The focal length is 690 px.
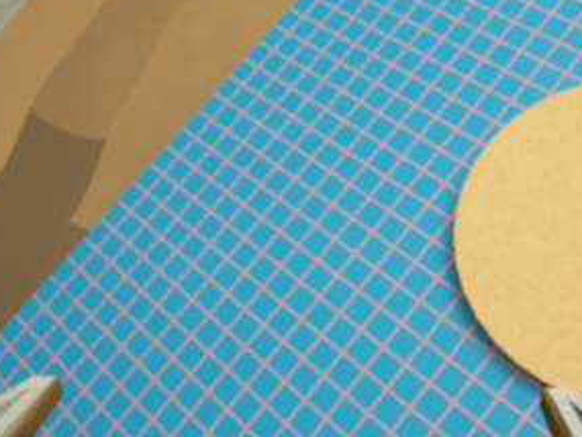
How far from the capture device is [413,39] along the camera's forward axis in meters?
0.24

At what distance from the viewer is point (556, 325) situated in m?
0.18

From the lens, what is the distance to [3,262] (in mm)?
265

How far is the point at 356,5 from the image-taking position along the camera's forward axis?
0.26 m

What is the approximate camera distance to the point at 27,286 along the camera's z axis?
0.842ft

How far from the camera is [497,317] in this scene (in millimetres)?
187

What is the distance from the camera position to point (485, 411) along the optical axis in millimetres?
182

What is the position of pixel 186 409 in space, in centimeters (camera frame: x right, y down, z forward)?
(-3.1, 5.8, 21.3)

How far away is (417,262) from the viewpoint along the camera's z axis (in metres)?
0.21

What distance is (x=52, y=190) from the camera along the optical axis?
0.27 m
